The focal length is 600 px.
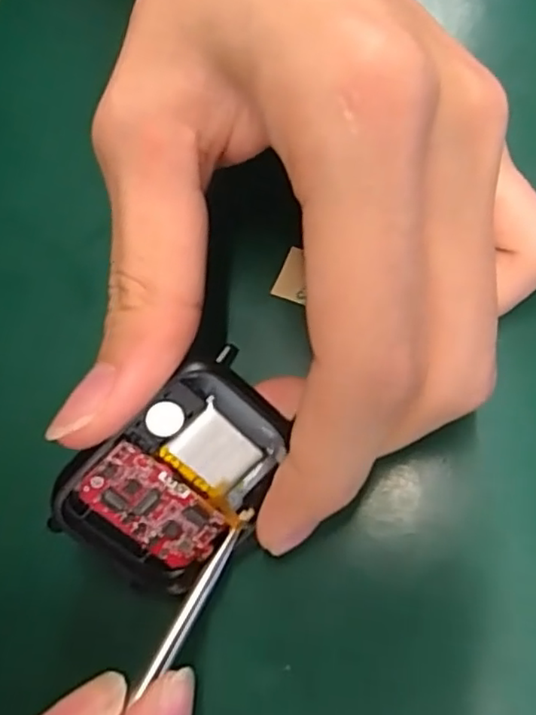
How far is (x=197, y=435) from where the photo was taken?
0.13m

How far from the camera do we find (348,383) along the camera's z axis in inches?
3.98

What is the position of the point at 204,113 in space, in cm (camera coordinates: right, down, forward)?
(-1.3, -5.0, 11.7)

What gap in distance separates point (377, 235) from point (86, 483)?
7.7 centimetres

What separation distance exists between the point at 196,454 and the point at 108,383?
2.6cm

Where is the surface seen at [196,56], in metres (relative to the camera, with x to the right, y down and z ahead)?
(-0.015, -0.060, 0.114)

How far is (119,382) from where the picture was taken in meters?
0.12

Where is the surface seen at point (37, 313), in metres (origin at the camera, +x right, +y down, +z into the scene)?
(-0.061, -0.013, 0.167)

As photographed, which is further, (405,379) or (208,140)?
(208,140)

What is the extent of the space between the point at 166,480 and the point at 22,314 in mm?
67

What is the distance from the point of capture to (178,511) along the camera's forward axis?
0.442ft

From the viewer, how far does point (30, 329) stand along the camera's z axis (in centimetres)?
16.5

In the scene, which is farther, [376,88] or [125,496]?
[125,496]

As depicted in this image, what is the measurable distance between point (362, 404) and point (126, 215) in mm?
59

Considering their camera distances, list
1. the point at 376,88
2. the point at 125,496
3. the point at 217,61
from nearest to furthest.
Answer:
the point at 376,88
the point at 217,61
the point at 125,496

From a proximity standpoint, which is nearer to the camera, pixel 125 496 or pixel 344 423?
pixel 344 423

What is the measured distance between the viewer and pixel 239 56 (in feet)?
0.35

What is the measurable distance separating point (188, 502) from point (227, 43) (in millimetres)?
93

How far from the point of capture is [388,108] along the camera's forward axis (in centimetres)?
8.8

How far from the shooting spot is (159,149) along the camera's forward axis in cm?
11.8

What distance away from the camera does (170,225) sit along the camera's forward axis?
4.70 inches

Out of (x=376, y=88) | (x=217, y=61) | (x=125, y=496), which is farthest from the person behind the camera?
(x=125, y=496)

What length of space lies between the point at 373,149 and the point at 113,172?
0.06m
